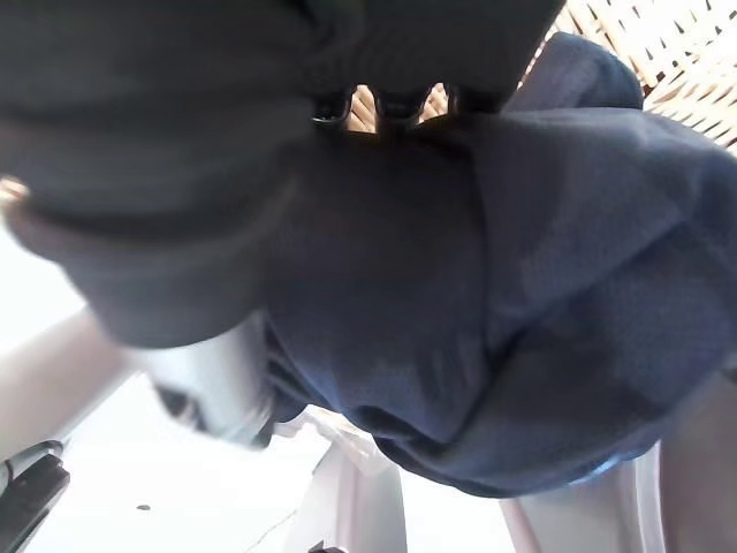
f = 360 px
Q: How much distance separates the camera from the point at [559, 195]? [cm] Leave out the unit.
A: 7.5
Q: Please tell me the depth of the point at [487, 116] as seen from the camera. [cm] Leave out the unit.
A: 8.5
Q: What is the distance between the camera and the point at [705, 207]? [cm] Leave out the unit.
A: 6.8
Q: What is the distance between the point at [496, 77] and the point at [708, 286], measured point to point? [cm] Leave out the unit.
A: 5.8
